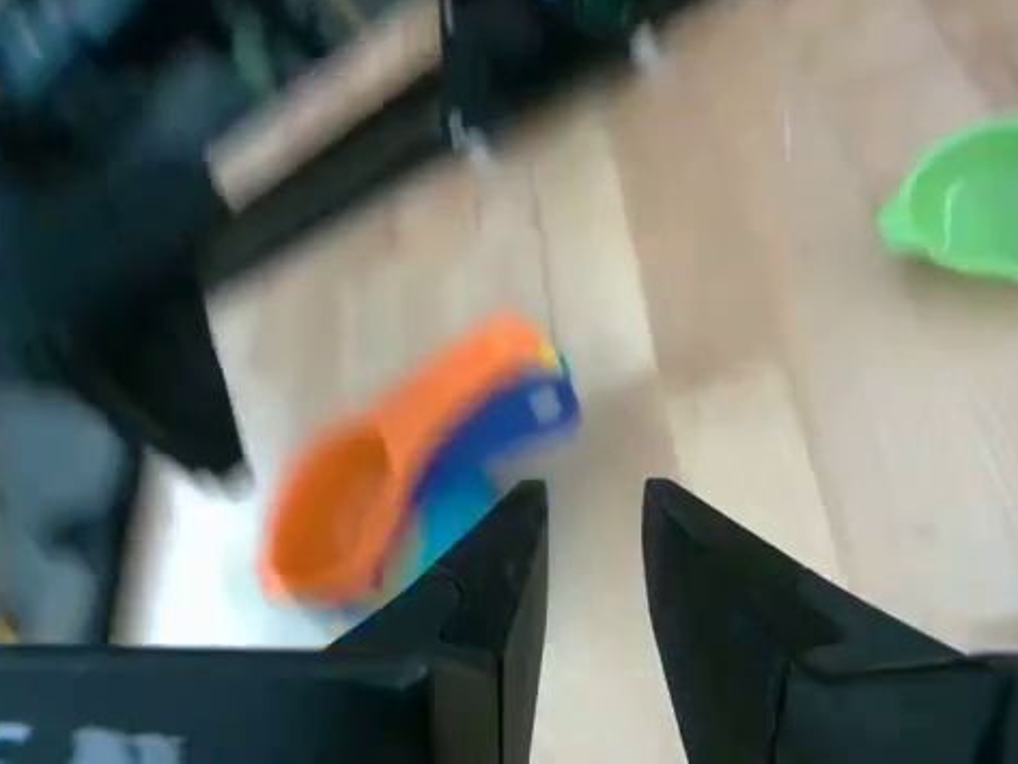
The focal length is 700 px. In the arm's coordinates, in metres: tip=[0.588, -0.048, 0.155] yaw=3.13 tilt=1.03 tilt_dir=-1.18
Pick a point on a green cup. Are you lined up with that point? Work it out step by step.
Green cup: pixel (997, 205)
Where the gripper would land if lowered vertically: (824, 658)
Offset right in the image ≈ 0.089 m
Offset up in the image ≈ 0.123 m
Image right, in the arm's axes = (cos(yaw), sin(yaw)) = (cos(3.13), sin(3.13)) = (-1.000, 0.012)
Image up, in the arm's axes = (-sin(yaw), cos(yaw)) = (-0.012, -1.000)
Move = offset right × image right + offset up × image up = 0.089 × (-1.000, 0.012) + 0.123 × (-0.012, -1.000) = (-0.090, -0.122) m
Target = tip + move = (0.588, -0.048) + (-0.090, -0.122) = (0.498, -0.170) m
Distance to move = √((-0.090)² + (-0.122)²) = 0.152 m
Lined up (within 0.02 m)? 0.152 ≥ 0.02, so no
